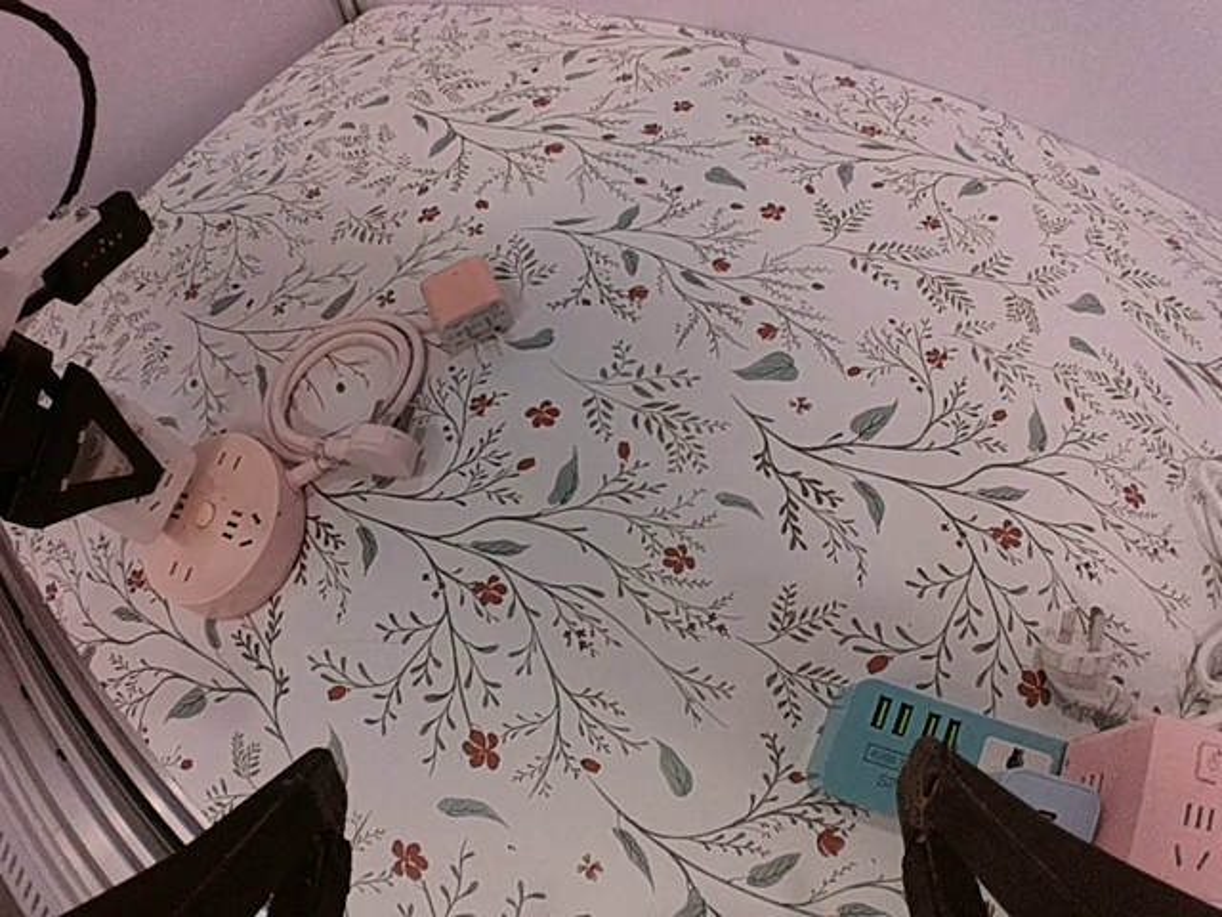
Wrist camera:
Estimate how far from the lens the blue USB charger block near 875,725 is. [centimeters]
The depth is 21.9 cm.
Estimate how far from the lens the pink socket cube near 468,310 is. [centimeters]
The depth is 34.2 cm.
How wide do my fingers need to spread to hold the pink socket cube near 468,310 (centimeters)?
I'd estimate 3.9 cm.
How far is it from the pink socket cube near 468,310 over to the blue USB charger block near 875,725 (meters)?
Looks like 0.282 m.
